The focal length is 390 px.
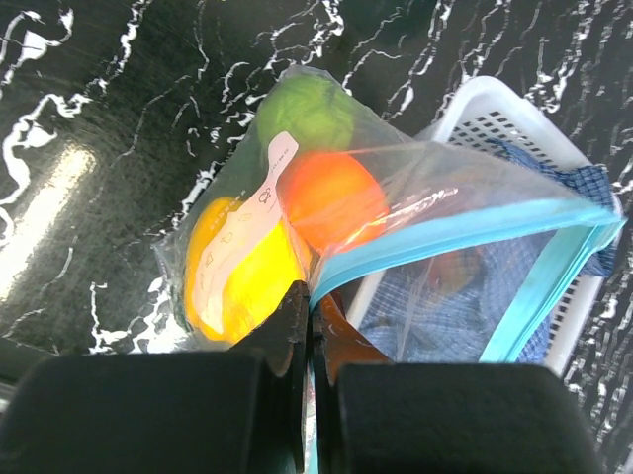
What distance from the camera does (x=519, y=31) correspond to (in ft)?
1.465

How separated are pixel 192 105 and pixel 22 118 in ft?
0.387

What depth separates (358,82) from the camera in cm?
37.1

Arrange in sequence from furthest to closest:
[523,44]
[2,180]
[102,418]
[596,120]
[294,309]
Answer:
[596,120] > [523,44] > [2,180] > [294,309] > [102,418]

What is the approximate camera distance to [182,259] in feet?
1.083

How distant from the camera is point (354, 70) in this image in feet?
1.206

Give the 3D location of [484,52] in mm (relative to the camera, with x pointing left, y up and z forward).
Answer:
(-187, 212, 430)

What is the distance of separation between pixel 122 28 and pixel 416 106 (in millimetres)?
277

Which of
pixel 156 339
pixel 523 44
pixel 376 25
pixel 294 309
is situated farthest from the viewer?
pixel 523 44

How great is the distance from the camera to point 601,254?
0.380m

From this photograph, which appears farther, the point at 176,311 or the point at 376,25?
the point at 376,25

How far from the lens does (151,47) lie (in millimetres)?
296

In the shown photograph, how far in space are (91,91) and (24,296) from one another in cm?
16.2

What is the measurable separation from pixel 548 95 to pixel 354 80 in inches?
11.06

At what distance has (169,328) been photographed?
1.091ft

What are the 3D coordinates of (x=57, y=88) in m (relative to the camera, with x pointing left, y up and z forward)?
(0.188, 0.110, 0.276)

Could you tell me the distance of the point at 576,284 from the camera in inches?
15.92

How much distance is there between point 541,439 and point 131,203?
0.324 meters

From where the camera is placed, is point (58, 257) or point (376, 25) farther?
point (376, 25)

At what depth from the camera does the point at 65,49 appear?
27.4 centimetres

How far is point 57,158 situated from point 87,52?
0.081 m

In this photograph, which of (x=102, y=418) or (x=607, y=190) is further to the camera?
(x=607, y=190)

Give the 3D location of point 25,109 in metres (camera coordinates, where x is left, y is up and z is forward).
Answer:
(0.207, 0.093, 0.270)
